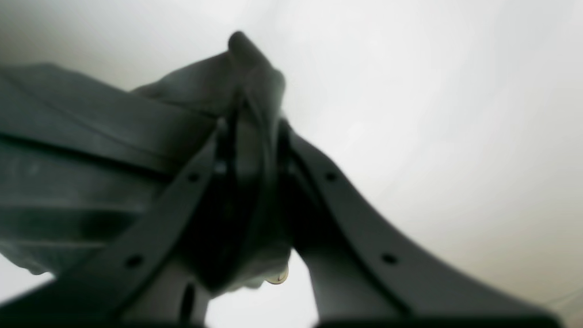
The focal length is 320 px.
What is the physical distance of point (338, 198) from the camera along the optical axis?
0.078 meters

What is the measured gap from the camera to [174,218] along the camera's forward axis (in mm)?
68

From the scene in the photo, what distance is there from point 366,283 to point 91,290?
46 mm

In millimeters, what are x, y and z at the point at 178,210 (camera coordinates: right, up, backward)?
(-26, -11, -71)

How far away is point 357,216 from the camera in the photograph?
0.237ft

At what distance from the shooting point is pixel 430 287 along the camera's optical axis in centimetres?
5.5

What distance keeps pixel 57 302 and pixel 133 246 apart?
15 mm

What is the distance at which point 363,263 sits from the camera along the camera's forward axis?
6.0cm

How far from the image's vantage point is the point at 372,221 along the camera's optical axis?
0.234 ft

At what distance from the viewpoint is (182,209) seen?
7.1cm

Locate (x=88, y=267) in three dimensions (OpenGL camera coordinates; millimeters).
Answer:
(-36, -18, -53)

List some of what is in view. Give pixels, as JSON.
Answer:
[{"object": "T-shirt", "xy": [8, 141]}]

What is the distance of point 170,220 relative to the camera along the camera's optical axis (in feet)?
0.221
